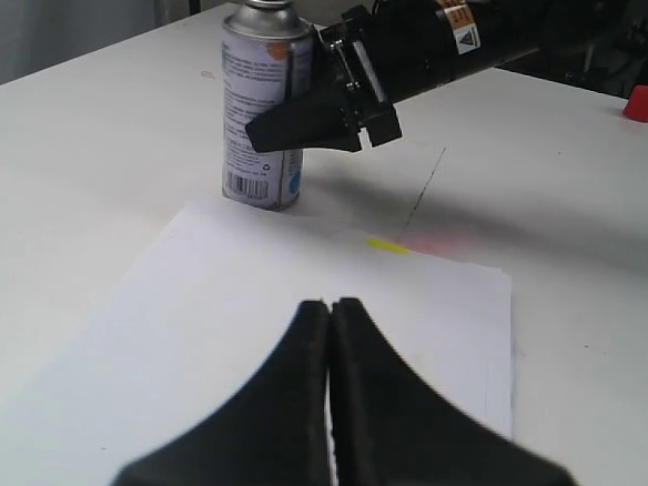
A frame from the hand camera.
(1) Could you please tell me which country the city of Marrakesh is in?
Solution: Morocco
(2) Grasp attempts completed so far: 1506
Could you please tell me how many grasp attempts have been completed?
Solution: 1506 grasp attempts
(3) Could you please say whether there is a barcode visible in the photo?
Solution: Yes, there is a barcode visible in the photo.
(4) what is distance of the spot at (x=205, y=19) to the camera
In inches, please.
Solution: 30.9 inches
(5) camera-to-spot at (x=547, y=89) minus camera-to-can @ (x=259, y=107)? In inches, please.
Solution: 14.2 inches
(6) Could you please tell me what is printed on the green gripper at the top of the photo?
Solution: The gripper is black, not green.
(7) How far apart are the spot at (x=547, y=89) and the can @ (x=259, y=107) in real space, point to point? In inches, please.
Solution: 19.9 inches
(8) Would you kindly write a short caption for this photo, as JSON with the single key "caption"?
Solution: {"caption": "A black robotic gripper beside a metal can on a white tabletop"}
